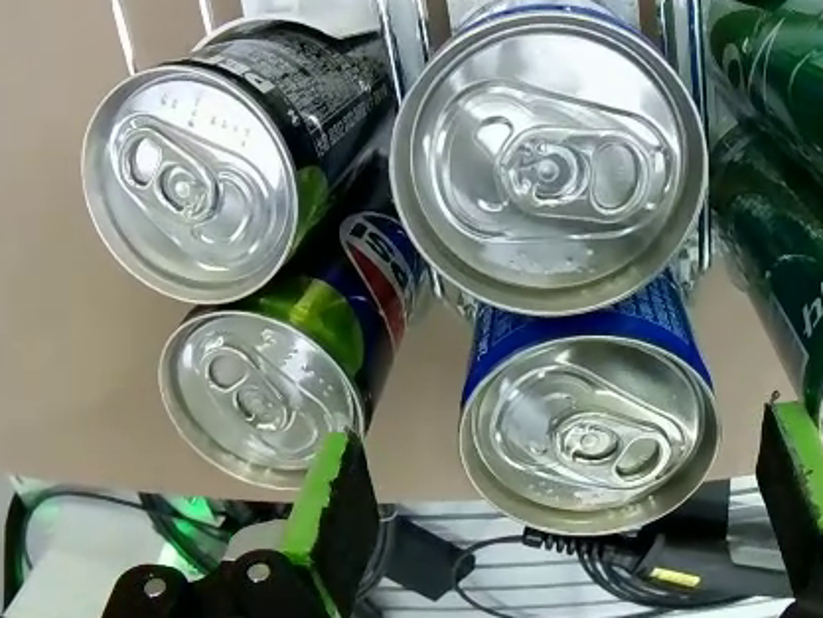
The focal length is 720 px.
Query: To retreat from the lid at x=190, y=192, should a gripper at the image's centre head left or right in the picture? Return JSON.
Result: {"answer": "right"}
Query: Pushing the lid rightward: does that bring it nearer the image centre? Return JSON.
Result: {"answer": "yes"}
